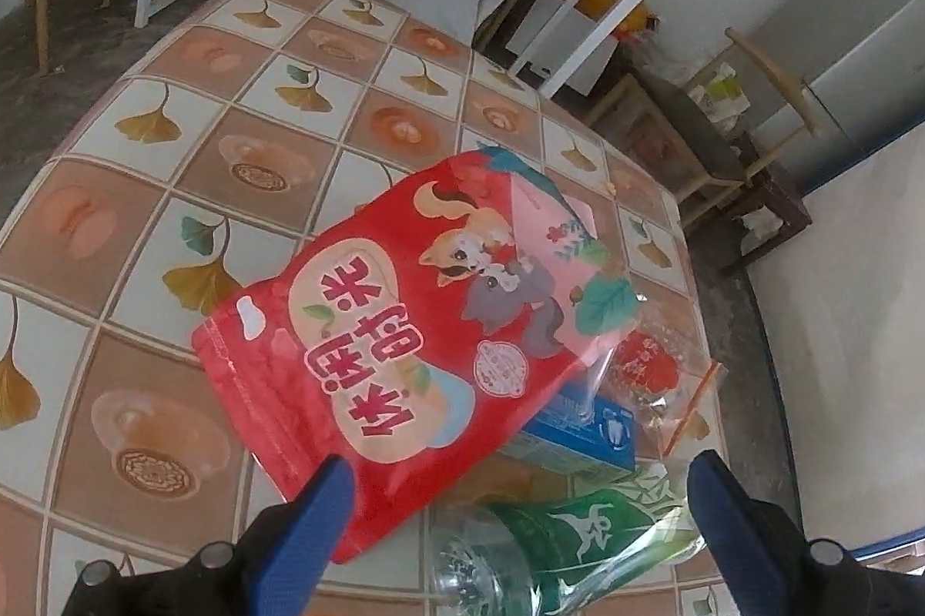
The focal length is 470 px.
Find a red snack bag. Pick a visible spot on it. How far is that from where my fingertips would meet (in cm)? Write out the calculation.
Where the fingertips would meet: at (523, 458), depth ≈ 13.1 cm
Red snack bag: at (407, 343), depth ≈ 21.3 cm
Ahead = object depth − fingertip depth = 21.3 − 13.1 = 8.2 cm
Right of the fingertips ≈ -5.4 cm
Down from the fingertips ≈ -3.1 cm
Straight-line distance = √(ahead² + right² + down²) = √(8.2² + (-5.4)² + (-3.1)²) = 10.3 cm
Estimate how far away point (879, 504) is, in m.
1.153
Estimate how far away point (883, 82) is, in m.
1.355
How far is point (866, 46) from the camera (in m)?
1.248
